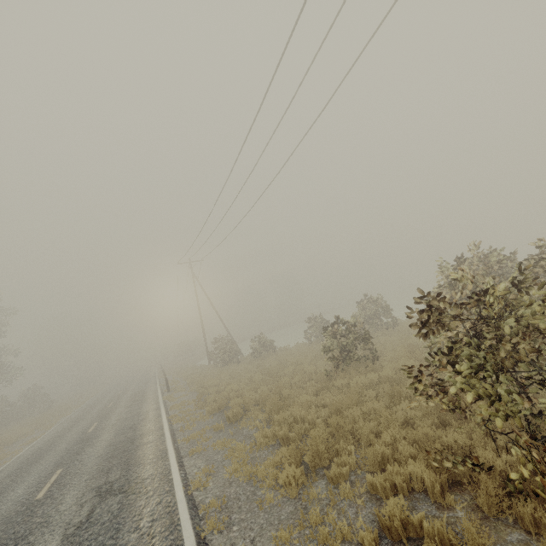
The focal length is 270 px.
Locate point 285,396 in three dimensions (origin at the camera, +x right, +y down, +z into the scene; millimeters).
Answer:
(486, 4847, 10734)

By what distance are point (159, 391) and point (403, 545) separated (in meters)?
22.5

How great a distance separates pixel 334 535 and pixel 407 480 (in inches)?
57.9

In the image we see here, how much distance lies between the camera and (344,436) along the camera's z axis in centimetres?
673

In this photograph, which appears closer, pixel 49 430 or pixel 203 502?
pixel 203 502

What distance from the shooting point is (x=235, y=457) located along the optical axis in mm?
7363

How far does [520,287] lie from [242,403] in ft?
32.4

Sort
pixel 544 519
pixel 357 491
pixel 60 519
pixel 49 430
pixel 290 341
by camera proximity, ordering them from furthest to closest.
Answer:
1. pixel 290 341
2. pixel 49 430
3. pixel 60 519
4. pixel 357 491
5. pixel 544 519

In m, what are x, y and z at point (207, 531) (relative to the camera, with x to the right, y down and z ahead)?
(-1.18, 4.66, 4.93)

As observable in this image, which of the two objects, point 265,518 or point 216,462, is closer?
point 265,518

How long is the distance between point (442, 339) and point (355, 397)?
3.92 metres

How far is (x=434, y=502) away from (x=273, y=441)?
4.39 meters

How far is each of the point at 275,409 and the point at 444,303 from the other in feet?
21.8

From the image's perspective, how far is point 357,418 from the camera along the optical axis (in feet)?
23.5

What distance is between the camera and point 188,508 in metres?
5.61

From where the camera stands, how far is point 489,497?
383cm

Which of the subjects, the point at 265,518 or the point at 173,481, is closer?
the point at 265,518

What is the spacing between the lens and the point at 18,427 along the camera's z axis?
77.5ft

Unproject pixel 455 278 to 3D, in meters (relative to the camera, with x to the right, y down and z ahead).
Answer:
(3.36, 0.10, 5.03)

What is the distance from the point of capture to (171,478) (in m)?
7.03

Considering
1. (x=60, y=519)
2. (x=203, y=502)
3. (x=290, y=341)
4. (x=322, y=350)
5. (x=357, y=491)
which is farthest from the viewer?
(x=290, y=341)

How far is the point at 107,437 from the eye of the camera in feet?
40.8
